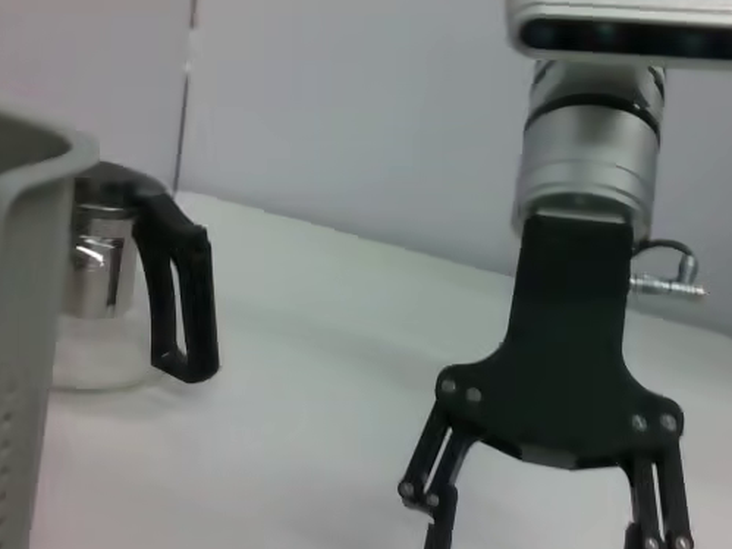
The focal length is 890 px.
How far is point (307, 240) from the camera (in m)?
0.861
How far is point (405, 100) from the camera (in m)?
0.873
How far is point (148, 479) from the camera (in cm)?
45.9
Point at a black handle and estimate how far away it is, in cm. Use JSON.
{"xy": [170, 241], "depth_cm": 48.6}
